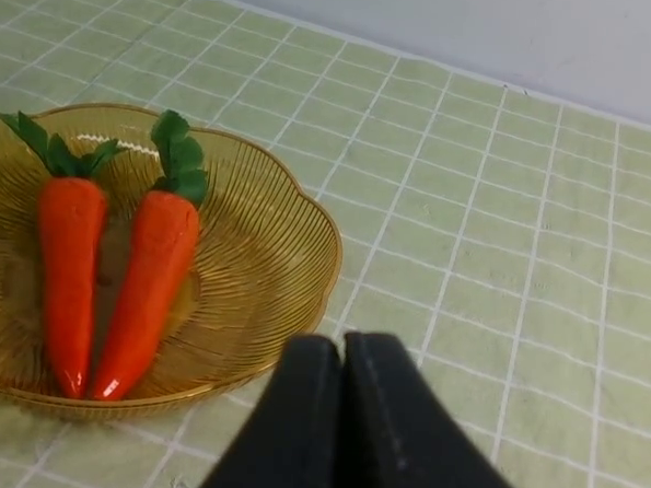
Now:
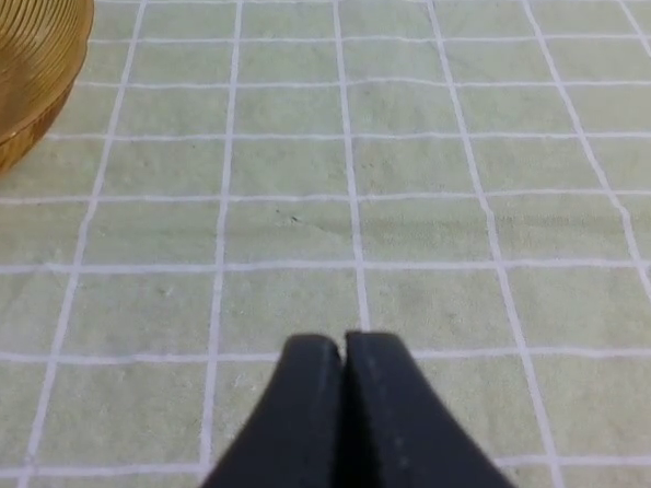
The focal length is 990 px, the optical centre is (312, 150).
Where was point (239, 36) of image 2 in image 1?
[439, 307]
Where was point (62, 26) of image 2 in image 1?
[313, 269]
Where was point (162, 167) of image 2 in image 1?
hidden
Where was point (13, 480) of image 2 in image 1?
out of view
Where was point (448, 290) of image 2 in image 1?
out of view
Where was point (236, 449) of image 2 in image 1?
on the gripper
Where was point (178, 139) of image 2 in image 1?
hidden
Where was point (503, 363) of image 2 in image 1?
out of view
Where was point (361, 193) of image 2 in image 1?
out of view
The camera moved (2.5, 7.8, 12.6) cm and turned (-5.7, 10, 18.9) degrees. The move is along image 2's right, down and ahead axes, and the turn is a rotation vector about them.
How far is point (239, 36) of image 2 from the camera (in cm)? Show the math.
Match in image 1: (439, 307)
Lens distortion: small
Without the rotation = (439, 307) rotated by (5.7, -10, -18.9) degrees = (295, 187)
Parallax in y = 187 − 36 = 151 px
Pixels from centre = 187 − 150 = 37 px
Depth = (focal length × move down − pixels from centre × move ahead) / parallax = (990 × 7.8 − 37 × 12.6) / 151 = (7722 − 466.2) / 151 = 7255.8 / 151 = 48.1 cm
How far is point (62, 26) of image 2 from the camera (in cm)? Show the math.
Match in image 1: (313, 269)
Lens distortion: small
Without the rotation = (313, 269) rotated by (5.7, -10, -18.9) degrees = (165, 194)
Parallax in y = 194 − 26 = 168 px
Pixels from centre = 194 − 150 = 44 px
Depth = (focal length × move down − pixels from centre × move ahead) / parallax = (990 × 7.8 − 44 × 12.6) / 168 = (7722 − 554.4) / 168 = 7167.6 / 168 = 42.7 cm
